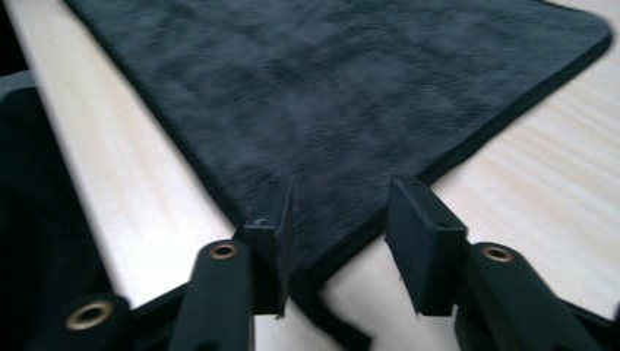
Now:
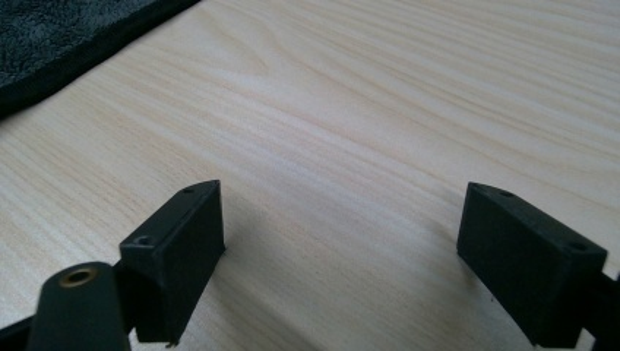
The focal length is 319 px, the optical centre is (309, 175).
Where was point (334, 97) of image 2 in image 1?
[586, 137]
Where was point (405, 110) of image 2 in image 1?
out of view
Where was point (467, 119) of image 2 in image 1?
out of view
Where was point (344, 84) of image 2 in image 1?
[594, 130]
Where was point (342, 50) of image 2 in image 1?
[590, 104]
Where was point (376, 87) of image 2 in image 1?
out of view
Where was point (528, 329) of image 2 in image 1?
on the gripper
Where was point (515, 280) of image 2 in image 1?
on the gripper
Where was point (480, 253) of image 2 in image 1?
on the gripper
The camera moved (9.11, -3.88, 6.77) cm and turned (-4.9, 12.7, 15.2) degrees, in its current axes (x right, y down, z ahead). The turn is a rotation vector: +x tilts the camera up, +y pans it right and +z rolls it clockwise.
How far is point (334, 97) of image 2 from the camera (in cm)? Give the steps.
In image 1: (586, 137)
Lens distortion: small
With the camera's turn undone = (586, 137) rotated by (4.9, -12.7, -15.2) degrees = (466, 62)
Parallax in x = 466 - 334 = 132 px
Pixels from centre = 466 - 309 = 157 px
Depth = (focal length × move right - pixels from centre × move ahead) / parallax = (319 × 9.11 - 157 × 6.77) / 132 = (2906.09 - 1062.89) / 132 = 1843.2 / 132 = 14.0 cm
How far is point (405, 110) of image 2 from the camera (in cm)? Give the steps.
In image 1: out of view, so can't triangulate
Depth by eye ≈ 13.3 cm
